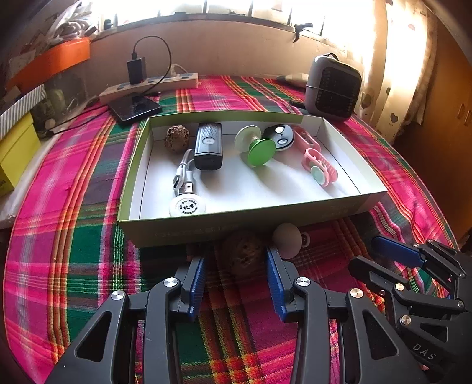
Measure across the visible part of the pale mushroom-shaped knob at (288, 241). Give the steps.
Physical size: about 2.4 cm
Edges: (279, 224), (296, 255)
Size in pixels = sqrt((296 - 279)^2 + (255 - 224)^2) = 35 px
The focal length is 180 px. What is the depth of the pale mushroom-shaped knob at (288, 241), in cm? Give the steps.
Distance = focal length * physical size / size in pixels = 180 * 2.4 / 35 = 12.3 cm
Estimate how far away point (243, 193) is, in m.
0.165
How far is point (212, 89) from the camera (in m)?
0.360
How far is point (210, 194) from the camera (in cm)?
16.0
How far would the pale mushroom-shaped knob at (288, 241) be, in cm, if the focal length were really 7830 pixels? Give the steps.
Distance = focal length * physical size / size in pixels = 7830 * 2.4 / 35 = 536.9 cm
